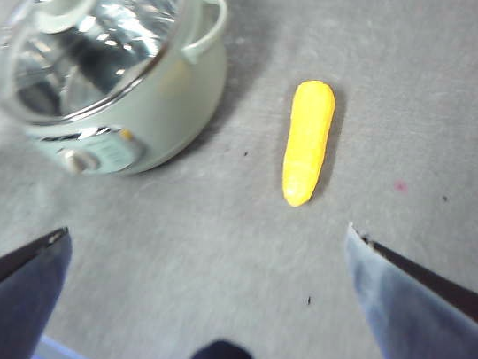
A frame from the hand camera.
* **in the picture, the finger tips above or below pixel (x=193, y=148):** Below.
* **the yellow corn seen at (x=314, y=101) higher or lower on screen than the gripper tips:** Higher.
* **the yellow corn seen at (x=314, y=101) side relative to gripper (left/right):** Right.
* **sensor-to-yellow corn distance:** 401 mm.
